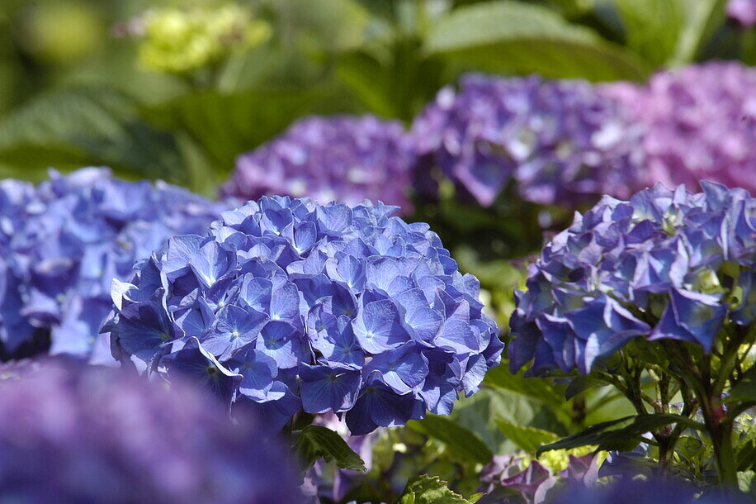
Question: I need the width of the green stem at (725, 455).
Answer: 0.3 inches

Question: Let me know the depth of the hydrangea floret at (310, 315).
Answer: 25.9 inches

Question: Can you estimate how long the hydrangea floret at (310, 315) is?
Answer: 6.1 inches

